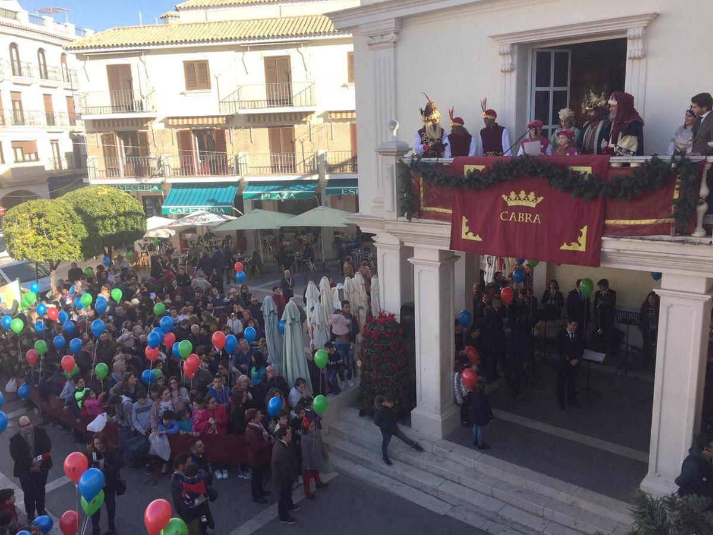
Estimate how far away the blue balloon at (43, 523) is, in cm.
683.6
